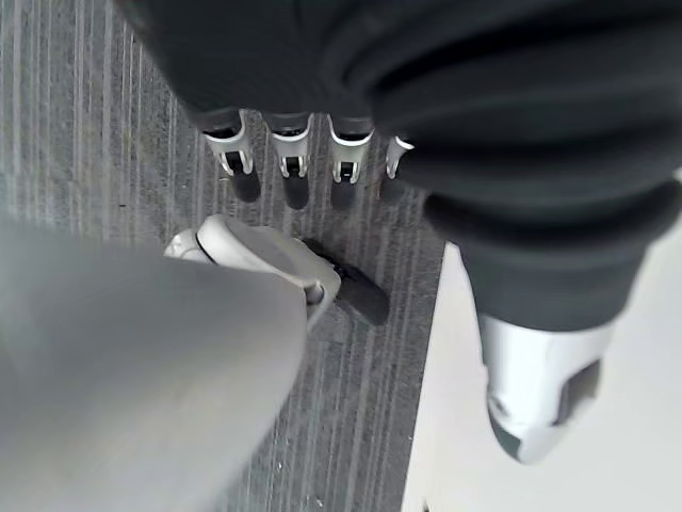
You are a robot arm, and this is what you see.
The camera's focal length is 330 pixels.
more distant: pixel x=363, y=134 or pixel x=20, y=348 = pixel x=363, y=134
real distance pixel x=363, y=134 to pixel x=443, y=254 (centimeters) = 42.3
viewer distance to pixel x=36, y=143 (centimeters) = 55.5
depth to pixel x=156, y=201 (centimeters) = 56.1
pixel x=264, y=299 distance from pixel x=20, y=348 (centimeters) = 10.7
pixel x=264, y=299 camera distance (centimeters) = 18.6
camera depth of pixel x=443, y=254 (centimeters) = 54.5
